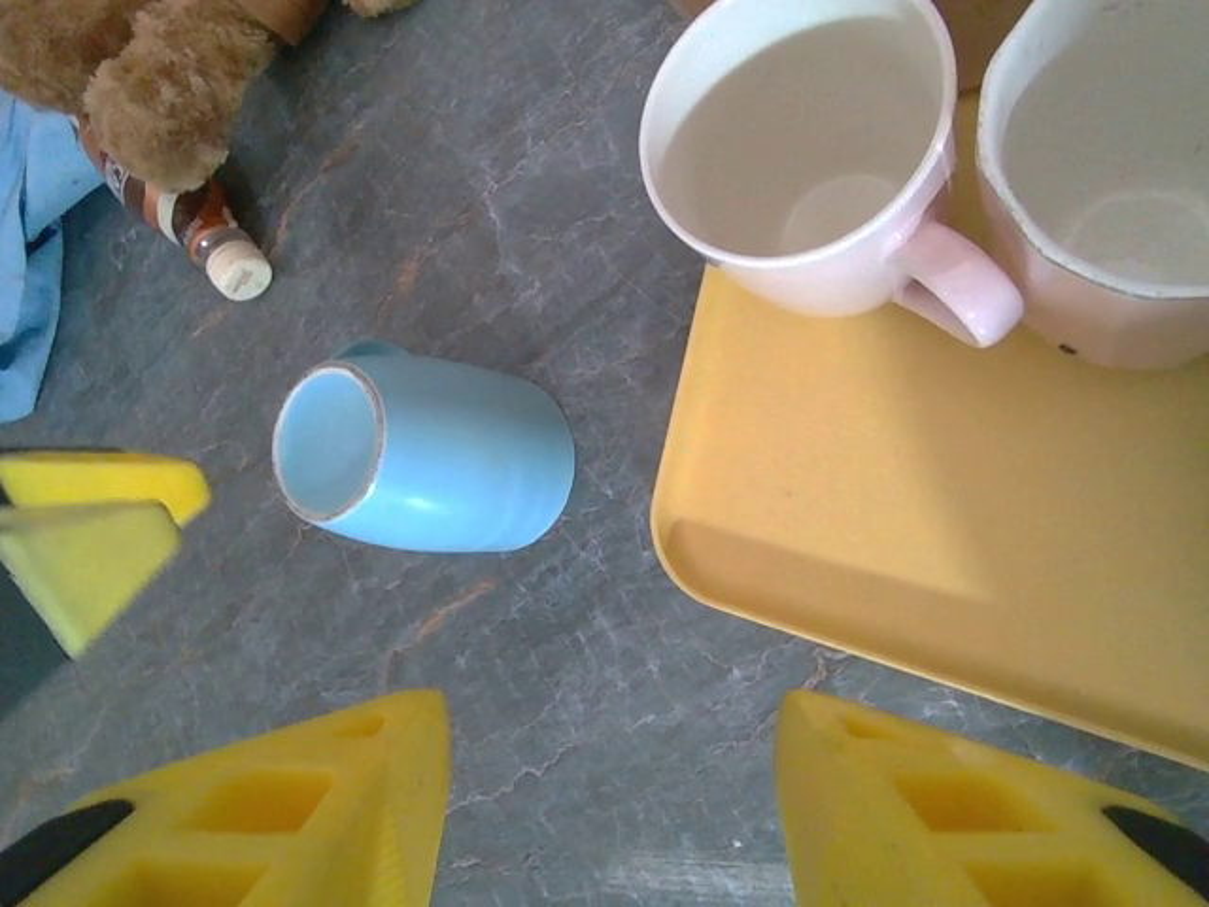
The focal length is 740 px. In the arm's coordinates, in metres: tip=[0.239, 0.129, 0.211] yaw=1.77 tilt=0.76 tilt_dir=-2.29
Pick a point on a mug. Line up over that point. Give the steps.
Mug: at (405, 452)
Spot straight below the gripper: (891, 605)
Error right in the picture ≈ -0.139 m
Error up in the picture ≈ 0.054 m
Picture right, in the arm's axes = (cos(yaw), sin(yaw)) = (cos(1.77), sin(1.77)) = (-0.198, 0.980)
Picture up, in the arm's axes = (-sin(yaw), cos(yaw)) = (-0.980, -0.198)
Move = error right × picture right + error up × picture up = -0.139 × (-0.198, 0.980) + 0.054 × (-0.980, -0.198) = (-0.025, -0.147) m
Goal = tip + move = (0.239, 0.129) + (-0.025, -0.147) = (0.214, -0.018) m
Length of the move = √((-0.025)² + (-0.147)²) = 0.149 m
Lined up before moving (within 0.02 m)? 0.149 ≥ 0.02, so no
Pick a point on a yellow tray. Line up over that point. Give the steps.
Yellow tray: at (975, 520)
Spot straight below the gripper: (891, 605)
Error right in the picture ≈ 0.029 m
Error up in the picture ≈ 0.029 m
Picture right, in the arm's axes = (cos(yaw), sin(yaw)) = (cos(1.77), sin(1.77)) = (-0.198, 0.980)
Picture up, in the arm's axes = (-sin(yaw), cos(yaw)) = (-0.980, -0.198)
Move = error right × picture right + error up × picture up = 0.029 × (-0.198, 0.980) + 0.029 × (-0.980, -0.198) = (-0.034, 0.023) m
Goal = tip + move = (0.239, 0.129) + (-0.034, 0.023) = (0.205, 0.152) m
Length of the move = √((-0.034)² + 0.023²) = 0.041 m
Lined up before moving (within 0.02 m)? 0.041 ≥ 0.02, so no
